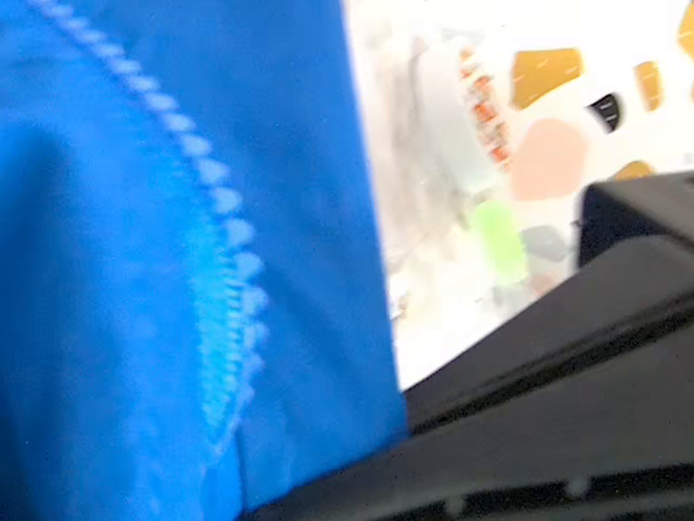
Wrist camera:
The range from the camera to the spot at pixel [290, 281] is 11.8 centimetres.
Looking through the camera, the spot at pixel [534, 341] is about 12.5 centimetres away.
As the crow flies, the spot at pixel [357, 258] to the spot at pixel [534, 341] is 2.8 centimetres.
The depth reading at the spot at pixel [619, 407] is 11.0 centimetres.
